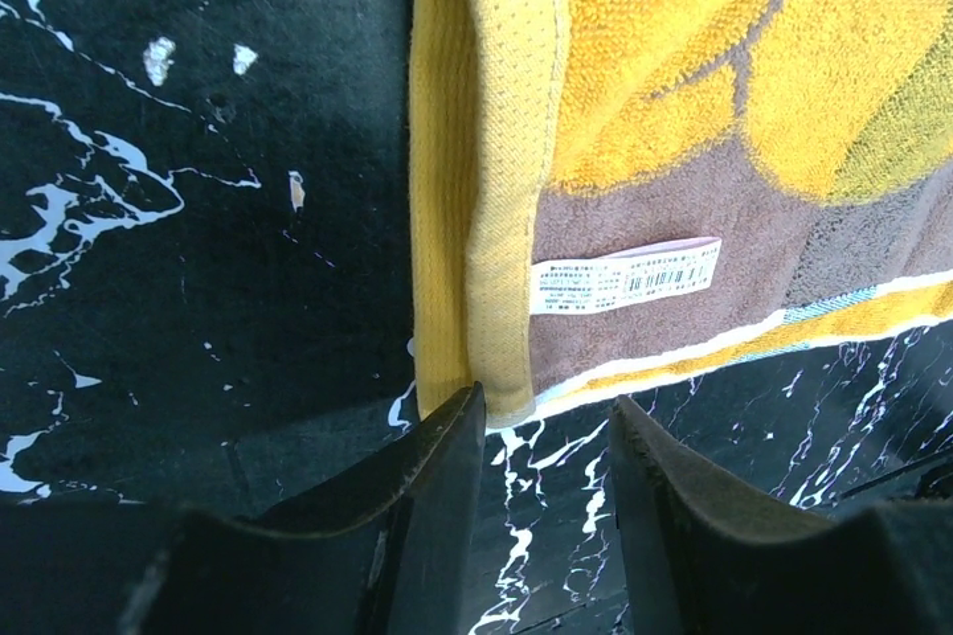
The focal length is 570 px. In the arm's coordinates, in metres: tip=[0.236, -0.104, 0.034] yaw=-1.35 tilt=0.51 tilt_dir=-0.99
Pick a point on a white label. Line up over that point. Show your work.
White label: at (579, 287)
Going straight down, the gripper lands at: (528, 374)
Offset right in the picture: about 0.014 m
Offset up in the picture: about 0.026 m
Picture right, in the arm's axes = (cos(yaw), sin(yaw)) = (cos(-1.35), sin(-1.35)) = (0.219, -0.976)
Picture up, in the arm's axes = (-sin(yaw), cos(yaw)) = (0.976, 0.219)
Move = offset right * picture right + offset up * picture up = 0.014 * (0.219, -0.976) + 0.026 * (0.976, 0.219) = (0.028, -0.008) m
New position = tip + move = (0.236, -0.104) + (0.028, -0.008) = (0.264, -0.112) m
Distance to move = sqrt(0.028^2 + (-0.008)^2) = 0.029 m
Lined up before the move (within 0.02 m)? 0.029 >= 0.02, so no
